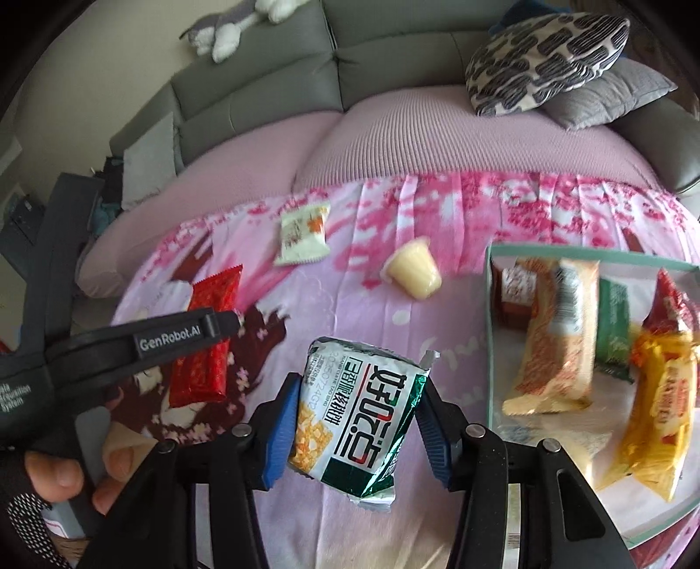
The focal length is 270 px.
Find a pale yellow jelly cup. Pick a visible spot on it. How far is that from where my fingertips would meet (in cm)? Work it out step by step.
Where the fingertips would meet: at (357, 382), depth ≈ 12.9 cm
Pale yellow jelly cup: at (413, 271), depth ≈ 20.1 cm
Forward = object depth − fingertip depth = 20.1 − 12.9 = 7.2 cm
Right of the fingertips ≈ 4.3 cm
Down from the fingertips ≈ -6.5 cm
Distance = √(forward² + right² + down²) = √(7.2² + 4.3² + (-6.5)²) = 10.6 cm
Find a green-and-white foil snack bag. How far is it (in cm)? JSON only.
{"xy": [354, 415], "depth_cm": 9.7}
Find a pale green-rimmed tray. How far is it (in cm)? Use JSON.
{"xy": [489, 306], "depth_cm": 16.2}
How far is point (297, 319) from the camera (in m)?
0.24
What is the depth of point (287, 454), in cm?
8.3
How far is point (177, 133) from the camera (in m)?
0.85
